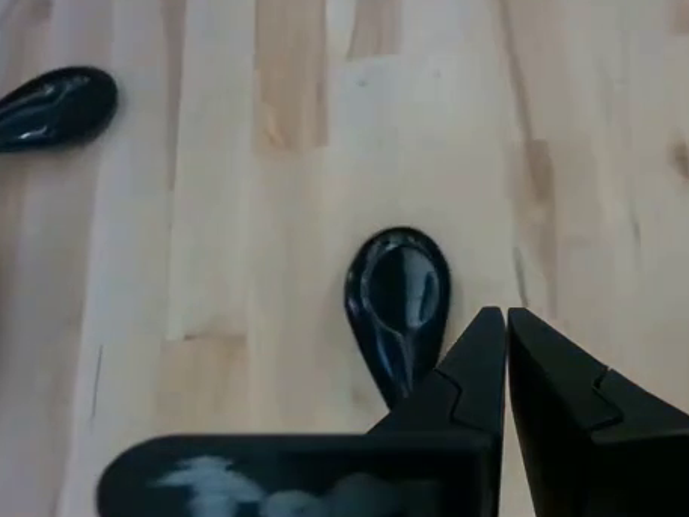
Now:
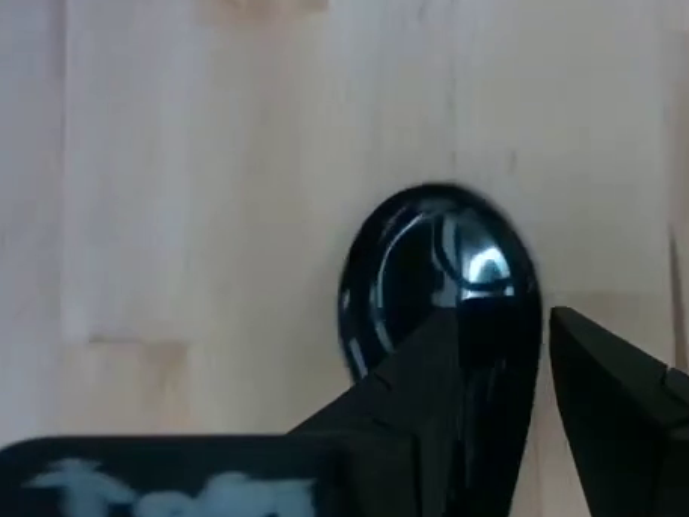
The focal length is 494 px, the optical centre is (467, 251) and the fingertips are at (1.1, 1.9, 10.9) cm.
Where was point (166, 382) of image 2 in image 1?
[233, 368]
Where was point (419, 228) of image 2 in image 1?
[387, 251]
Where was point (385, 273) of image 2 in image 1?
[370, 279]
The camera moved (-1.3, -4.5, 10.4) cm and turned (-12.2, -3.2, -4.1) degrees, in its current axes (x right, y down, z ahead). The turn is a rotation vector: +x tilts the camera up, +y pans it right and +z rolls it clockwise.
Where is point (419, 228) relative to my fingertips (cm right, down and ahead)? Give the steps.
Same point in image 1: (387, 251)
Lens distortion: small
With the camera's turn undone = (387, 251) rotated by (12.2, 3.2, 4.1) degrees = (418, 140)
Disparity in y = 140 − 228 = -88 px
Pixels from centre = 140 − 251 = -111 px
Depth = (focal length × move down − pixels from centre × move ahead) / disparity = (494 × (-4.5) − (-111) × 10.4) / (-88) = (-2223 − (-1154.4)) / (-88) = -1068.6 / (-88) = 12.1 cm
Right of the camera = (x − centre x) × depth / focal length = (419 − 467) × 12.1 / 494 = -1.2 cm
Down from the camera = (y − centre y) × depth / focal length = (228 − 251) × 12.1 / 494 = -0.6 cm
Offset = (right, down, depth) − fingertips = (-1.2, -0.6, 12.1) − (1.1, 1.9, 10.9) = (-2.3, -2.5, 1.2) cm
Between the fingers? no
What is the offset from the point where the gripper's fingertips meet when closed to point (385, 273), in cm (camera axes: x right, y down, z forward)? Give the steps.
Same point in image 1: (370, 279)
Lens distortion: small
With the camera's turn undone = (370, 279) rotated by (12.2, 3.2, 4.1) degrees = (399, 167)
Disparity in y = 167 − 273 = -106 px
Pixels from centre = 167 − 251 = -84 px
Depth = (focal length × move down − pixels from centre × move ahead) / disparity = (494 × (-4.5) − (-84) × 10.4) / (-106) = (-2223 − (-873.6)) / (-106) = -1349.4 / (-106) = 12.7 cm
Right of the camera = (x − centre x) × depth / focal length = (385 − 467) × 12.7 / 494 = -2.1 cm
Down from the camera = (y − centre y) × depth / focal length = (273 − 251) × 12.7 / 494 = 0.6 cm
Offset = (right, down, depth) − fingertips = (-2.1, 0.6, 12.7) − (1.1, 1.9, 10.9) = (-3.2, -1.3, 1.8) cm
Between the fingers? no
